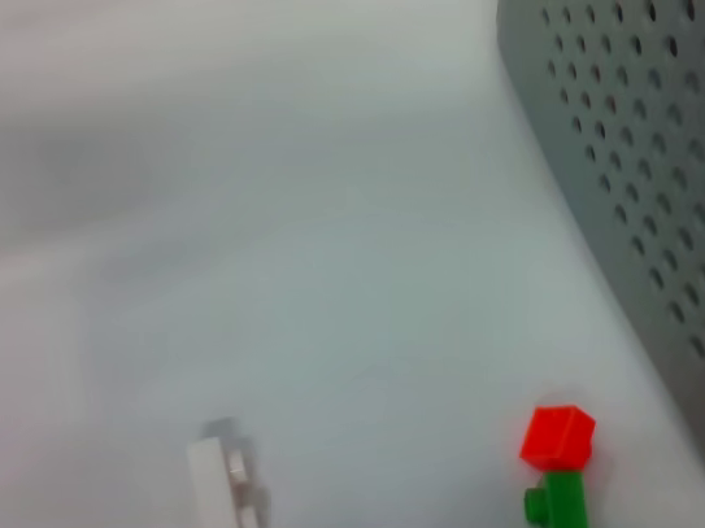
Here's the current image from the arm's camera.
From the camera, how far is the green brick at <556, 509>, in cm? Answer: 20.6 centimeters
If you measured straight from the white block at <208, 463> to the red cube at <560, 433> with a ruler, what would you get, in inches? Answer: 3.8 inches
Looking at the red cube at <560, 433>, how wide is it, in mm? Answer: 18 millimeters
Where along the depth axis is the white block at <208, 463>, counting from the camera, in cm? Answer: 21.4 centimeters
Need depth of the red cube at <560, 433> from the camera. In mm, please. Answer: 214 millimeters
